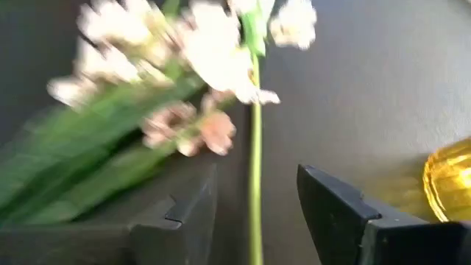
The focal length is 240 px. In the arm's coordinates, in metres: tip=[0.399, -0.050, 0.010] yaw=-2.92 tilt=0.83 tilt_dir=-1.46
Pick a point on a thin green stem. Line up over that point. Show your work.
Thin green stem: at (255, 169)
Going straight down, the gripper lands at: (256, 182)
Gap right in the image ≈ 0.000 m
Gap up in the image ≈ 0.007 m
Image right, in the arm's axes = (cos(yaw), sin(yaw)) = (cos(-2.92), sin(-2.92)) = (-0.976, -0.220)
Image up, in the arm's axes = (-sin(yaw), cos(yaw)) = (0.220, -0.976)
Move = gap right · image right + gap up · image up = 0.000 · (-0.976, -0.220) + 0.007 · (0.220, -0.976) = (0.002, -0.007) m
New position = tip + move = (0.399, -0.050) + (0.002, -0.007) = (0.401, -0.057) m
Distance to move = √(0.002² + (-0.007)²) = 0.007 m
Lined up to begin with (within 0.02 m)? 0.007 < 0.02, so yes
